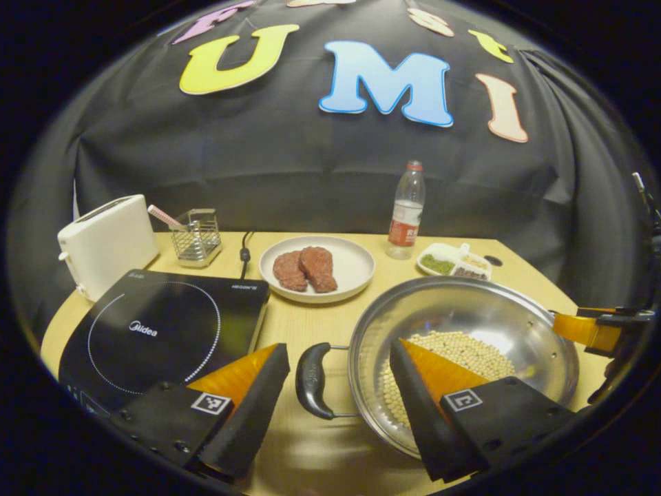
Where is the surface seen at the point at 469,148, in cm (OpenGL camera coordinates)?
(39.1, 32.0, -46.7)

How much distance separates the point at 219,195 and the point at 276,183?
0.166 m

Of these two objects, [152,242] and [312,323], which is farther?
[152,242]

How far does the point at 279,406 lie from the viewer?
6.47 inches

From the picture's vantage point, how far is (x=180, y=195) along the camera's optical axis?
51.0 cm

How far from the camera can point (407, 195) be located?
406 mm

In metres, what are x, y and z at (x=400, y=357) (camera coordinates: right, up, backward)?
(0.044, -0.079, -0.118)

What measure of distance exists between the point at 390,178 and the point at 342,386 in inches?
20.25

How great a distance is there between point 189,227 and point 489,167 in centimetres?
79.4

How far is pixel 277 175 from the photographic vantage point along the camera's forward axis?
51.0 centimetres

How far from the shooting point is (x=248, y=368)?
0.337 ft

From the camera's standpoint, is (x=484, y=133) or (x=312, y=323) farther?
(x=484, y=133)

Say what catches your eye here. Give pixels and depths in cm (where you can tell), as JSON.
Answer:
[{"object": "toaster", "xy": [103, 241]}, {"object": "pot", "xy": [465, 337], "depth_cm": 23.2}, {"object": "cooktop", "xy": [162, 330], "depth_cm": 18.0}, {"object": "wire basket", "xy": [197, 235]}]

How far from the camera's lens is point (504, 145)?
0.431m

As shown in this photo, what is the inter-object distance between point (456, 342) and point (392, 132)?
517mm

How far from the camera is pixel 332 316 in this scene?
0.997ft

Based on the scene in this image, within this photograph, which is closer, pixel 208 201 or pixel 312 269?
pixel 312 269

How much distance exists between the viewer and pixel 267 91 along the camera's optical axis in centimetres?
38.8
